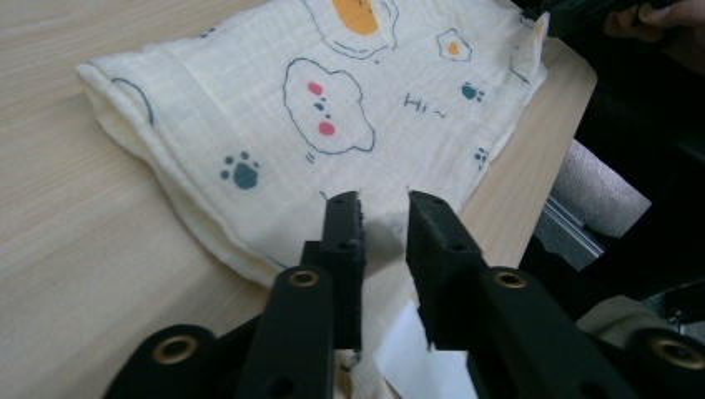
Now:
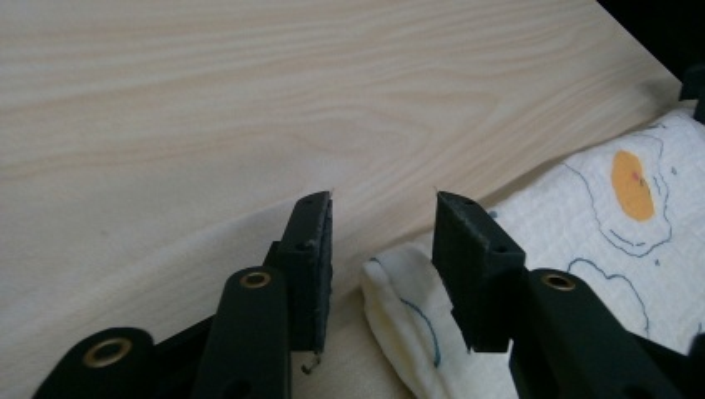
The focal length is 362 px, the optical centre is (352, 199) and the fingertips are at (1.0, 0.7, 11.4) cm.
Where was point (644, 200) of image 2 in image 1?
[366, 18]
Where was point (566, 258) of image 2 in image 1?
[289, 54]
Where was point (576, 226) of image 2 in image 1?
[299, 35]
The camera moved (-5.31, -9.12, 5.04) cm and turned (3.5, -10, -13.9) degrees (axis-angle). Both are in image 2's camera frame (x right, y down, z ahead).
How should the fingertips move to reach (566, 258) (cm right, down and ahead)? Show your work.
Match in image 1: (289, 54)
Lens distortion: small
With the camera's turn undone = (289, 54) rotated by (-3.5, 10, 13.9) degrees = (386, 77)
Shift in y = 77 - 258 = -181 px
Pixels from centre = 77 - 199 = -122 px
Depth = (focal length * move down - pixels from centre * move ahead) / shift = (362 * (-9.12) - (-122) * 5.04) / (-181) = (-3301.44 - (-614.88)) / (-181) = -2686.56 / (-181) = 14.8 cm
Right of the camera = (x - centre x) * depth / focal length = (566 - 352) * 14.8 / 362 = 8.7 cm
Down from the camera = (y - centre y) * depth / focal length = (258 - 199) * 14.8 / 362 = 2.4 cm
From the fingertips = (right, down, depth) - fingertips = (8.7, 2.4, 14.8) - (1.0, 0.7, 11.4) = (7.7, 1.7, 3.4) cm
Would the fingertips close on that exact spot? no
